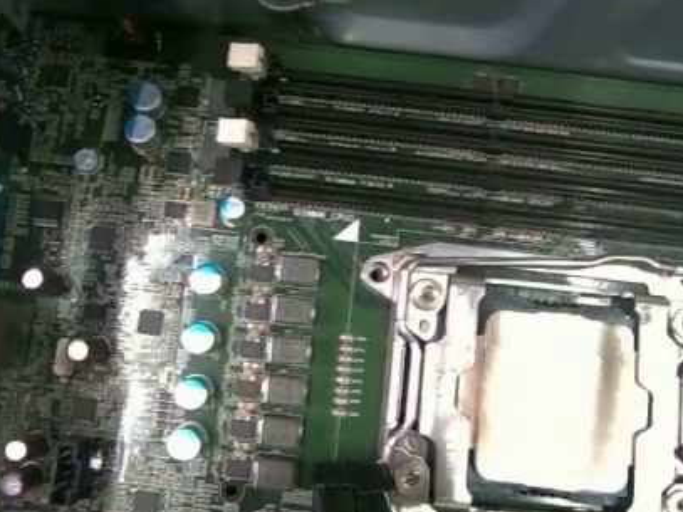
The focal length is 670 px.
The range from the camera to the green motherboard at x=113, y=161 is 7 in.
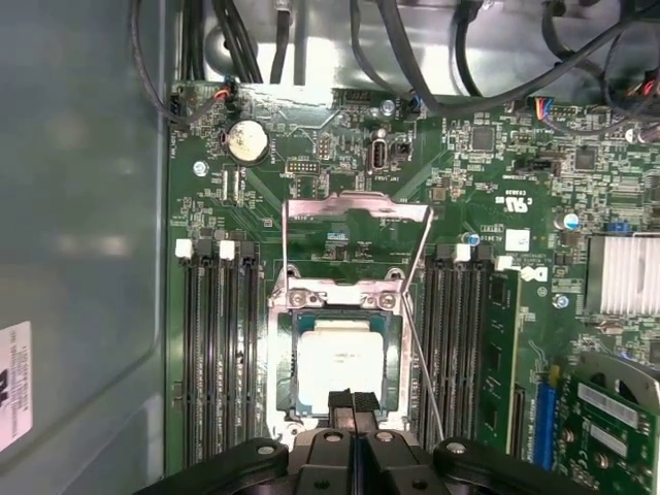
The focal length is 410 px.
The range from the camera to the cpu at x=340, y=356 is 8 in.
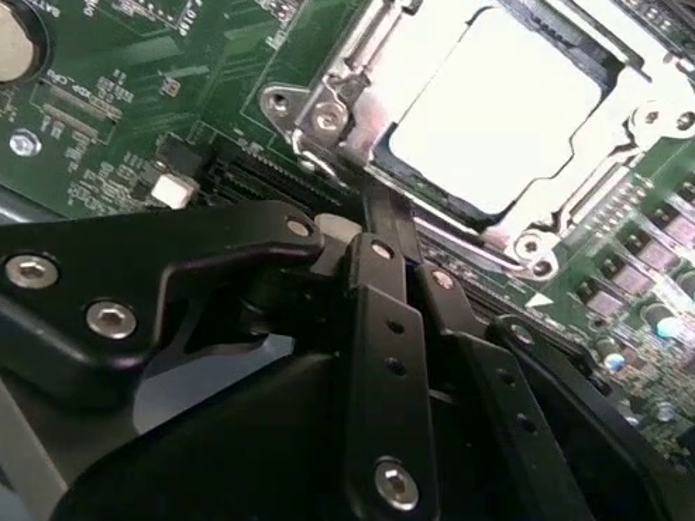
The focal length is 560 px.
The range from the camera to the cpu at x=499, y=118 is 6 in.
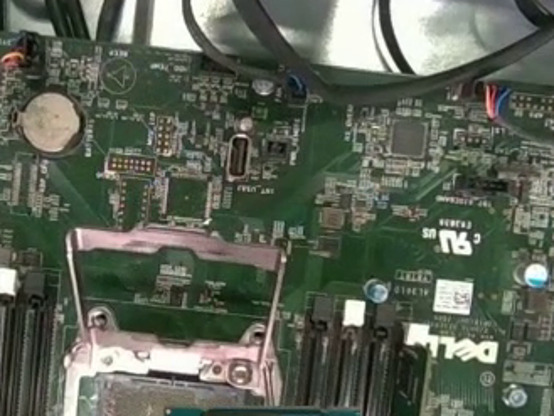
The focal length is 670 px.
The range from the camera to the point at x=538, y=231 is 9 in.
